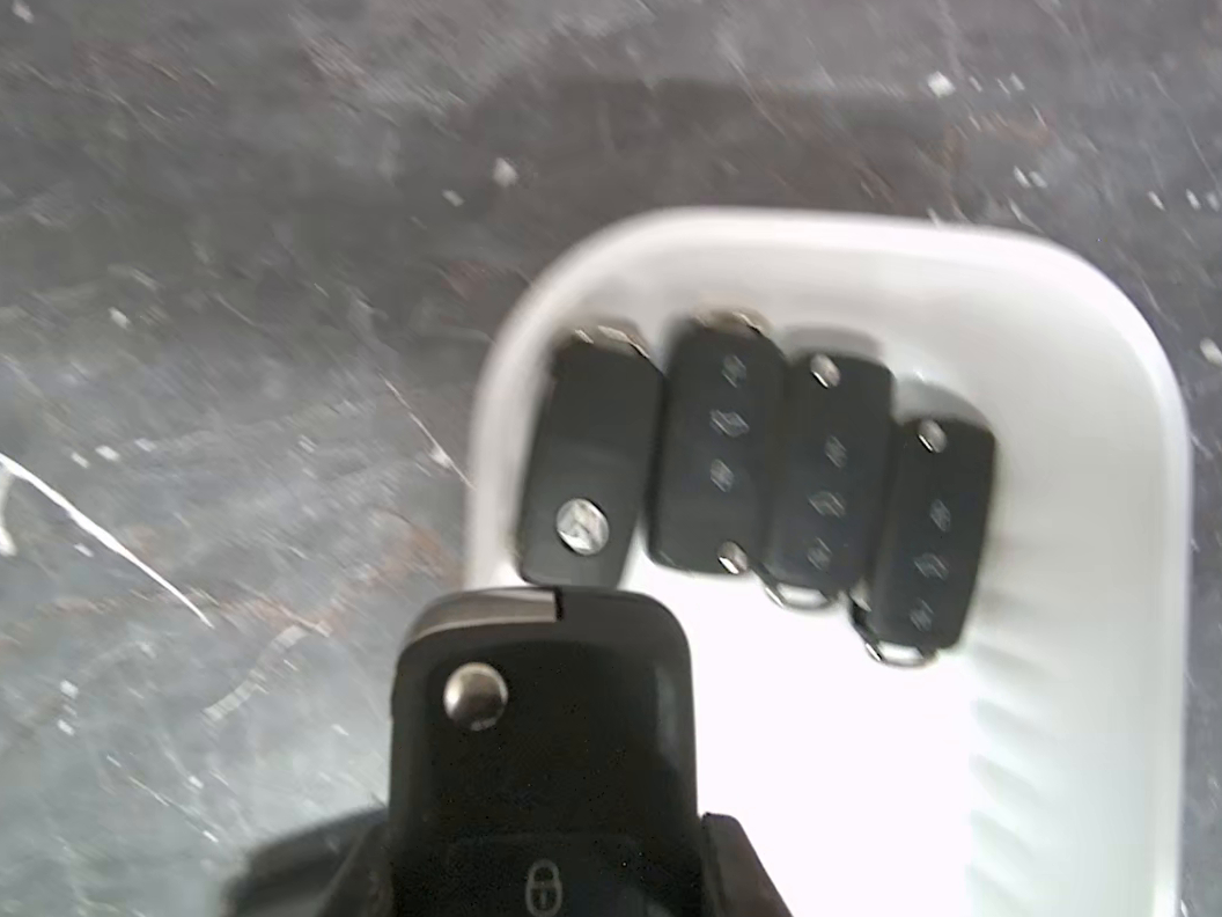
1. Kindly provide the distance between the black car key @ (540,698) and the dark flip key @ (911,606).
17.5 centimeters
2. What's the grasp width for the dark flip key @ (911,606)?
2.9 centimeters
3. How much does the dark flip key @ (911,606) measure along its longest side?
6.7 centimeters
4. Is it the dark flip key @ (911,606) or the black car key @ (540,698) that's closer to the camera?
the black car key
